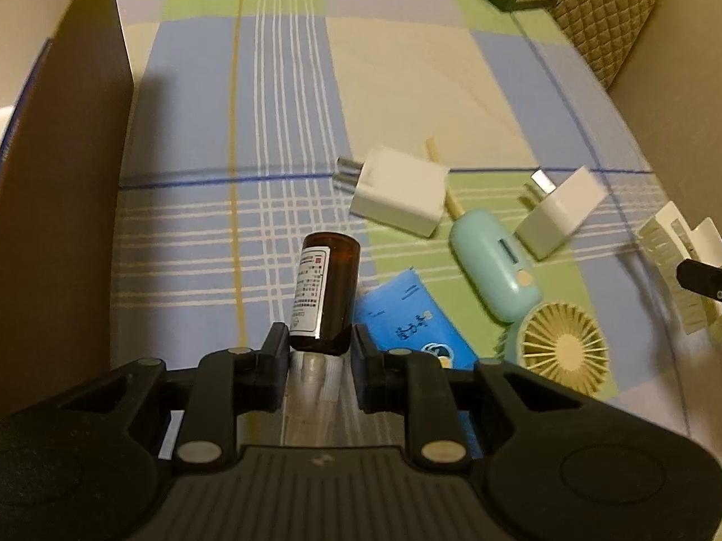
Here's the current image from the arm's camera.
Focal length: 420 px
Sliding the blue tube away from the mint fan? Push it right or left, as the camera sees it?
Left
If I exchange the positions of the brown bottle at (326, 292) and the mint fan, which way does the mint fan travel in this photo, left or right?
Left
